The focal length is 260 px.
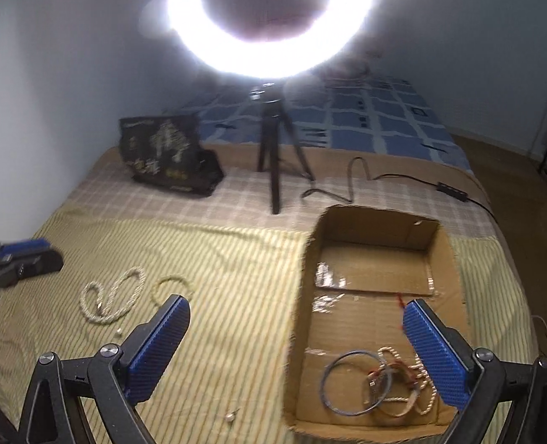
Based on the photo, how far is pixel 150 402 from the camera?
21.7 centimetres

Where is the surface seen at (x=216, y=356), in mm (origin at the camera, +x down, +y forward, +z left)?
(151, 261, 67)

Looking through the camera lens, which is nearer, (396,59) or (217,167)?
(217,167)

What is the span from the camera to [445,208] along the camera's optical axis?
0.401m

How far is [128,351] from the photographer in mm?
70

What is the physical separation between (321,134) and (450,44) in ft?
4.183

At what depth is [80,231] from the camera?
419mm

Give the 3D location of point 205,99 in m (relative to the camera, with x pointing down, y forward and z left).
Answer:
(-0.521, 0.990, 0.300)

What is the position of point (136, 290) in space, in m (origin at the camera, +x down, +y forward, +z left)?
(0.097, 0.326, 0.199)

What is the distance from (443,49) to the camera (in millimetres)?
1032

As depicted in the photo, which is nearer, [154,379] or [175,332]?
[154,379]

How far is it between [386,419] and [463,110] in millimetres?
1824

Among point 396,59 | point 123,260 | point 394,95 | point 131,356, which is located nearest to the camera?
point 131,356

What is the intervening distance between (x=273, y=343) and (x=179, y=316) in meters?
0.197

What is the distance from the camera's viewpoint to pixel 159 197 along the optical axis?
476 mm

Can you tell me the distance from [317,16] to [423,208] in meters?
0.358

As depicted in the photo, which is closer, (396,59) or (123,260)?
(123,260)

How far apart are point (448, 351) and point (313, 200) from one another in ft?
1.263

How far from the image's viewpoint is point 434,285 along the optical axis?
0.282m

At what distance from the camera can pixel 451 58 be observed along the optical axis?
105.5 cm

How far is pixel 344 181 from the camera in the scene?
47.5 cm

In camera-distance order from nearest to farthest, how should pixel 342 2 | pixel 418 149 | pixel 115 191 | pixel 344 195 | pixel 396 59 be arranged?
pixel 342 2
pixel 344 195
pixel 115 191
pixel 418 149
pixel 396 59

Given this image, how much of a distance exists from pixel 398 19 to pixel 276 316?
161.2 cm
